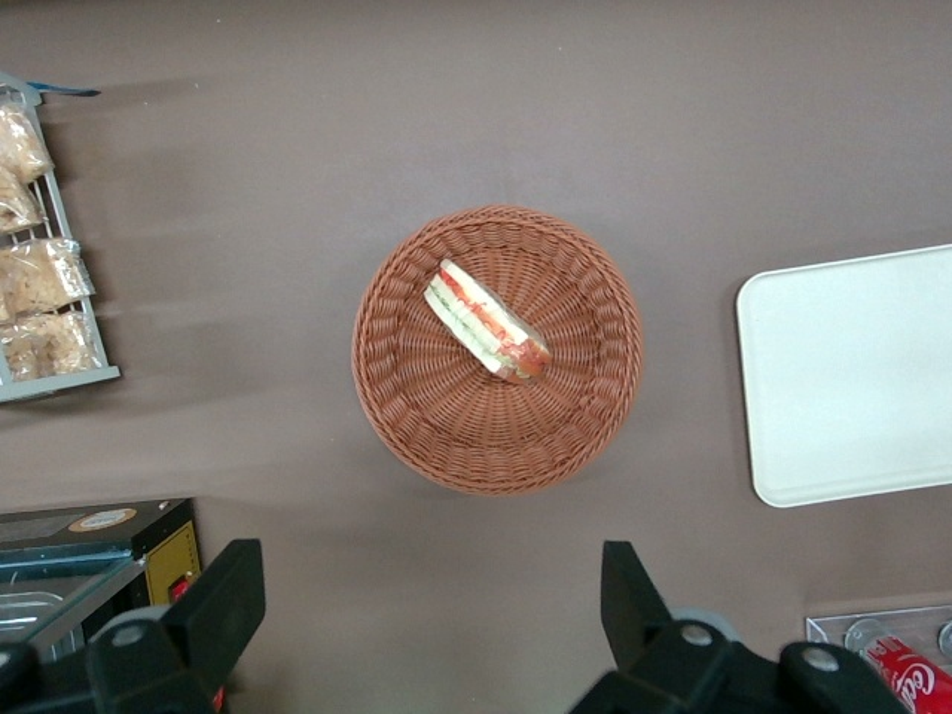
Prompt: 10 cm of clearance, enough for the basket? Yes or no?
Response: no

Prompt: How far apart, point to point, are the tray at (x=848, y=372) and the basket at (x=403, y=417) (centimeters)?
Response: 49.0 cm

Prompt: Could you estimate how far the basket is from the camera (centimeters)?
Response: 61.9 cm

